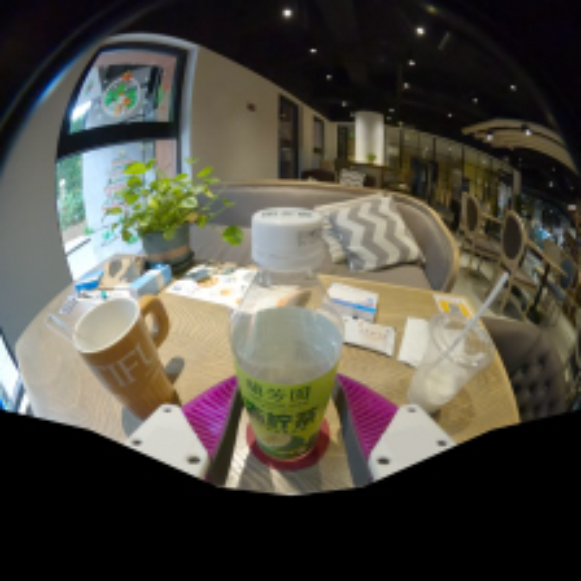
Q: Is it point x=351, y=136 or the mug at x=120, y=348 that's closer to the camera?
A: the mug at x=120, y=348
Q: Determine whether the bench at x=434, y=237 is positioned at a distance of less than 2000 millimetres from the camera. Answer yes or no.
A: yes
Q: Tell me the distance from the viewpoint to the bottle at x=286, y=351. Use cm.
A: 8.8 centimetres
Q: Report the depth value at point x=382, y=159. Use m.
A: 3.973 metres
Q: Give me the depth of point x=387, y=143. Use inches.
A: 172.3 inches
